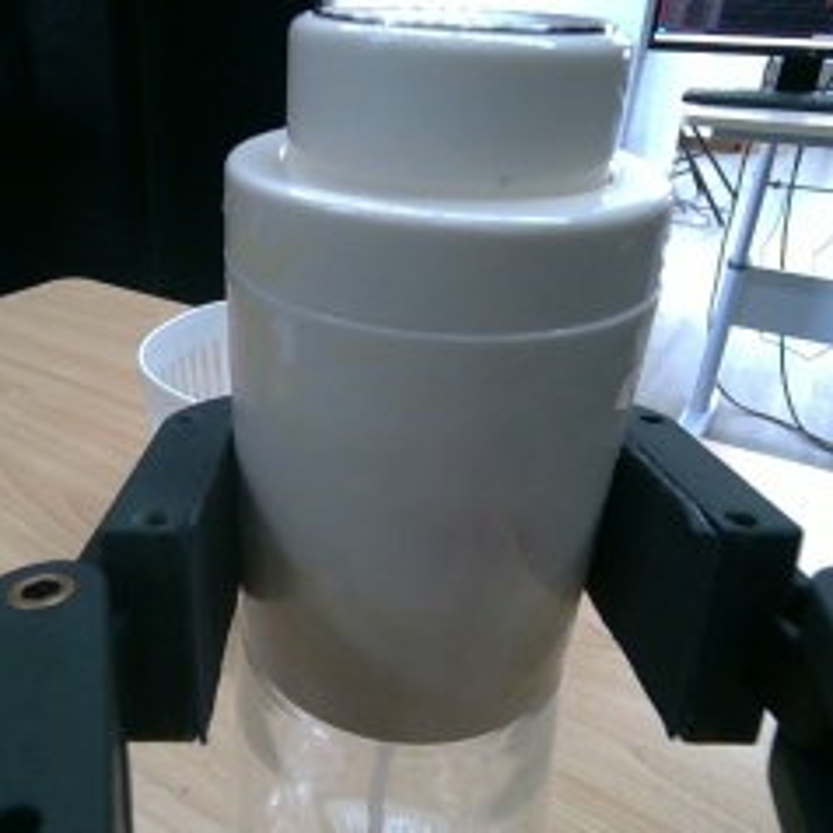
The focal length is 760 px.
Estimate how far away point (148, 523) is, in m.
0.070
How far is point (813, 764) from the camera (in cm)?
6.5
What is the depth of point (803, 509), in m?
0.421
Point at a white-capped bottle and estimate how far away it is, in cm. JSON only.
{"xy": [428, 379], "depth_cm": 6.4}
